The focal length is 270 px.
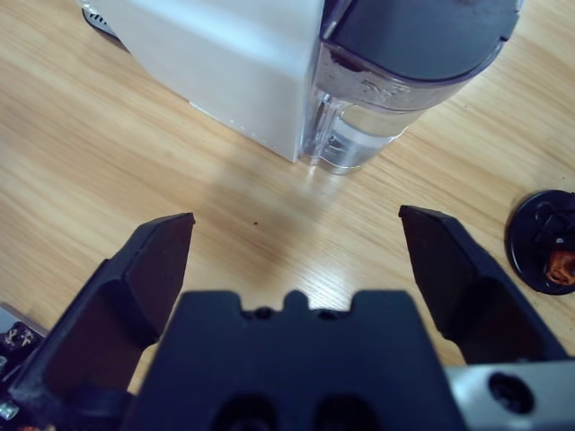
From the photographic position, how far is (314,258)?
0.891 ft

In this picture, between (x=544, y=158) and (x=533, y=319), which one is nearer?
(x=533, y=319)

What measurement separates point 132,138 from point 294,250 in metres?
0.20

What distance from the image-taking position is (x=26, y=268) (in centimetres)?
26.0

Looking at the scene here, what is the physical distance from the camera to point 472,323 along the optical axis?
0.259 feet

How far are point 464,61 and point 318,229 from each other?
0.602 ft

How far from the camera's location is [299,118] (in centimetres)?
17.9

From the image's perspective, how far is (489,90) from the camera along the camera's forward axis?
0.946ft

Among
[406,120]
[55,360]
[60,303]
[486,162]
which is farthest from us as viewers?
[486,162]

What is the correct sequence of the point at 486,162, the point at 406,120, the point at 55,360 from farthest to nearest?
1. the point at 486,162
2. the point at 406,120
3. the point at 55,360

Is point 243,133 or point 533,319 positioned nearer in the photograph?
point 533,319

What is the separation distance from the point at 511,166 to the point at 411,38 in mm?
254

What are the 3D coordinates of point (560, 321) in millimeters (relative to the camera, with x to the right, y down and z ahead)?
(285, 100, 278)

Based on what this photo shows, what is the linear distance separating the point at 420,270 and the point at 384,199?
187mm

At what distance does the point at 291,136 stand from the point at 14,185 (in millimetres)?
290

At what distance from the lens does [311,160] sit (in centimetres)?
26.6

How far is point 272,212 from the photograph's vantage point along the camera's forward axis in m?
0.27

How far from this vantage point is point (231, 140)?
0.903ft

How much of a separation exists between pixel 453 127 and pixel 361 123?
187mm

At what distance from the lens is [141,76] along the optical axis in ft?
0.90

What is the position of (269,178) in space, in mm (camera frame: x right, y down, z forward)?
(-26, -52, 274)

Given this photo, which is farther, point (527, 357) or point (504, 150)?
point (504, 150)

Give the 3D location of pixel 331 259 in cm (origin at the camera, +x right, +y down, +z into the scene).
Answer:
(3.8, 3.1, 27.2)
